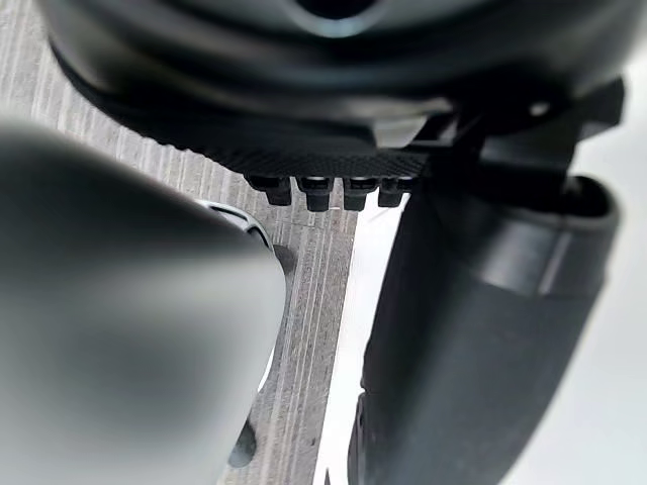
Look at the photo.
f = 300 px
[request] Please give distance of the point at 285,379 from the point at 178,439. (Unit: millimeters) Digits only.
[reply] 568
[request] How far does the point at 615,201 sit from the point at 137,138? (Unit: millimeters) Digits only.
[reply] 707
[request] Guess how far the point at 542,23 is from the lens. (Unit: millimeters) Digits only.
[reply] 37
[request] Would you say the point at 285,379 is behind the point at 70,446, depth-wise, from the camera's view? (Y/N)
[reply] Y
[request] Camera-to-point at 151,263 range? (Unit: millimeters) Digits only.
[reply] 87
